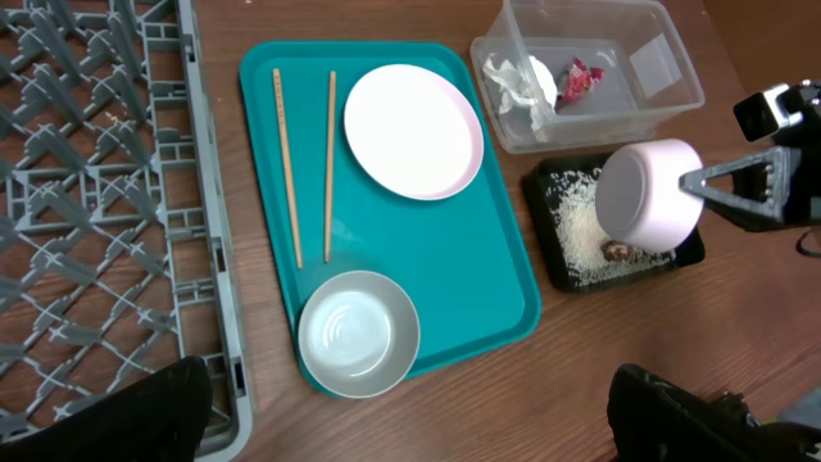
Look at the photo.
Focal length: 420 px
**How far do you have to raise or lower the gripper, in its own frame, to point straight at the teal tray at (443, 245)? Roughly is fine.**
17cm down

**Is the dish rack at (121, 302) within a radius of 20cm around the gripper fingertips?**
no

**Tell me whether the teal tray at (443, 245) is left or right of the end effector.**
right

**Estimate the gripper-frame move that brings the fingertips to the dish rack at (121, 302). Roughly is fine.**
25cm left; 14cm down; 22cm forward

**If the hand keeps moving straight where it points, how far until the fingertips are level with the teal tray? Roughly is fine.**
38cm

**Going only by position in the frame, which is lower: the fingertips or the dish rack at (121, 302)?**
the fingertips

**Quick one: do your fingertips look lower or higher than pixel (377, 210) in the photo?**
lower

